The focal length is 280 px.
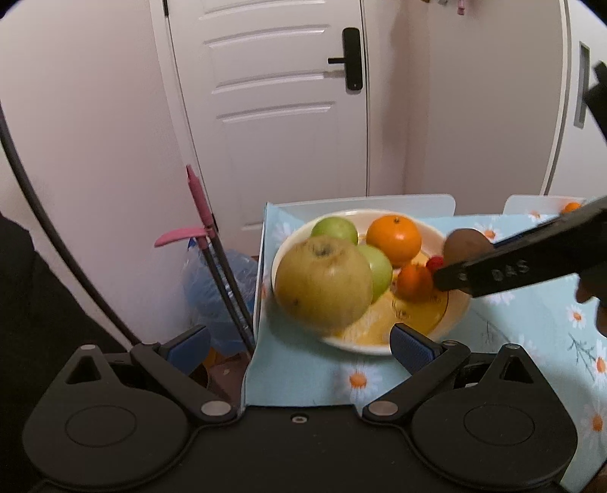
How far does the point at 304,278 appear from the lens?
18.5 cm

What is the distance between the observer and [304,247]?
20.2 centimetres

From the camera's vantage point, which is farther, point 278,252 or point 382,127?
point 382,127

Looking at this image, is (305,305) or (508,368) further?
(305,305)

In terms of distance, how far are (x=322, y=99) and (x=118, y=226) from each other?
903 millimetres

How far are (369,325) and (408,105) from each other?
115.7 cm

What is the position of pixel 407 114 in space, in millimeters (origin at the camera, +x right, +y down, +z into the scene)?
(475, -652, 1067)

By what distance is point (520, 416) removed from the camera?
0.045 meters

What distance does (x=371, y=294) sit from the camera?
20.1 centimetres

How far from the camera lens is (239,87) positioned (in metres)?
0.982

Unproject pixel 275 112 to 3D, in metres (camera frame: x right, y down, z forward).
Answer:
(-0.104, -0.623, 1.060)

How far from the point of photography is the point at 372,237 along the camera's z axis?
295mm

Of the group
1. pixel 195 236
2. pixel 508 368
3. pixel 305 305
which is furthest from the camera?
pixel 195 236

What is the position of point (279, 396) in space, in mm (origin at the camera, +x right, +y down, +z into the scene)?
(-17, 108, 210)

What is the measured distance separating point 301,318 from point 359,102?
3.712 ft

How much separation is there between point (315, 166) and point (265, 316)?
110.5 centimetres

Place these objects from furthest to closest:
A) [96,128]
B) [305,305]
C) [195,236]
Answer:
[96,128] → [195,236] → [305,305]

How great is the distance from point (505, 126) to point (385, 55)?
66.7 centimetres

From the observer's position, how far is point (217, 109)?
1.035 m

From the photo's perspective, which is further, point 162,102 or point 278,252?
point 162,102

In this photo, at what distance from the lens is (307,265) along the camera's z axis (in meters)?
0.188

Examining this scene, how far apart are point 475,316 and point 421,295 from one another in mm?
69

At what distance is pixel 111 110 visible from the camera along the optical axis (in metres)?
0.613
